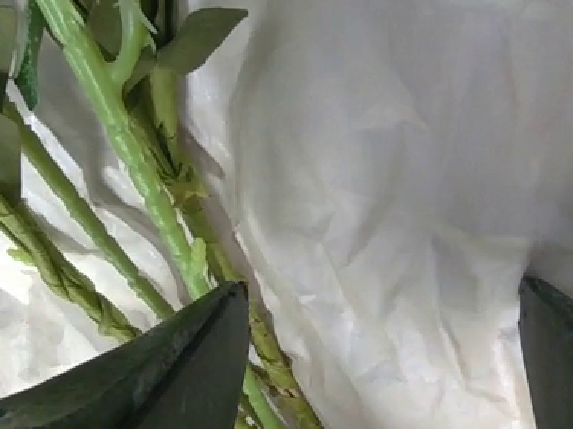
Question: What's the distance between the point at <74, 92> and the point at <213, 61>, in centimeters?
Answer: approx. 4.0 centimeters

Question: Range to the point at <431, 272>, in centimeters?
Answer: approx. 15.0 centimeters

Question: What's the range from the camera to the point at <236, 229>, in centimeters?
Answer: approx. 17.4 centimeters

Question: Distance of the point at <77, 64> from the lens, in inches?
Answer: approx. 5.3 inches

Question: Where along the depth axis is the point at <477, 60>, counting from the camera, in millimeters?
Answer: approx. 116 millimeters

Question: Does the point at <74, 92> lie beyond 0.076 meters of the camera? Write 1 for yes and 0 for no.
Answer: 1

